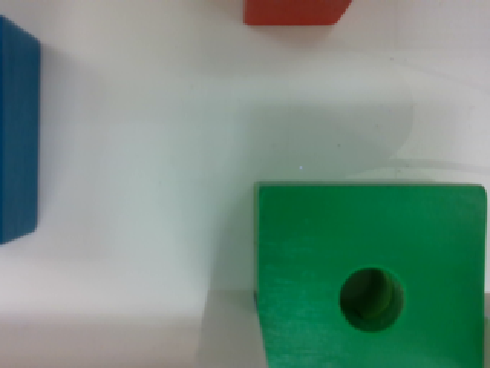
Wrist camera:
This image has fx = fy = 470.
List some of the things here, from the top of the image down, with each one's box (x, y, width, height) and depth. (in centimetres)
blue block: [0, 17, 41, 227], 12.8 cm
green block: [256, 184, 231, 184], 11.8 cm

